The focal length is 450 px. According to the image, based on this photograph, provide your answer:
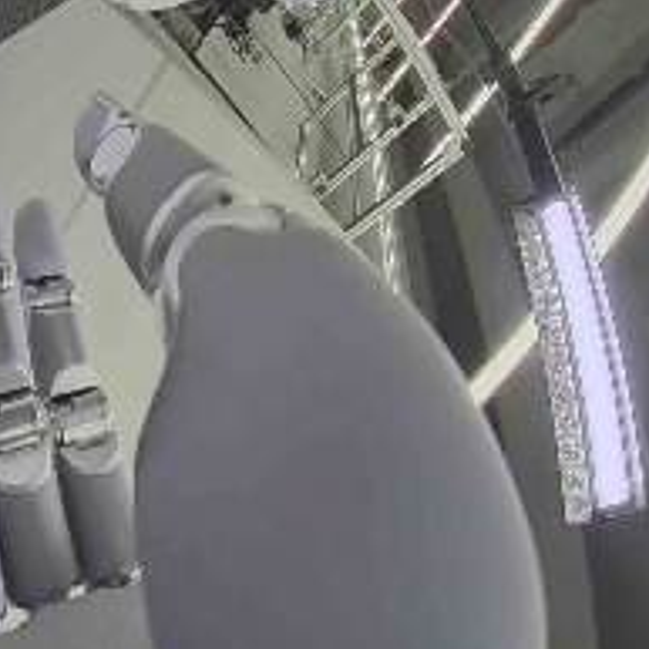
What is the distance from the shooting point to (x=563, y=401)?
58.9 centimetres

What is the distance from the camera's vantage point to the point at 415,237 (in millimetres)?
3157

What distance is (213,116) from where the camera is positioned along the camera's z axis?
1.18m

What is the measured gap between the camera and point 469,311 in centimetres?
259.0

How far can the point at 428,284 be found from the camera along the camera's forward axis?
9.447 ft

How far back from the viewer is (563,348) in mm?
610
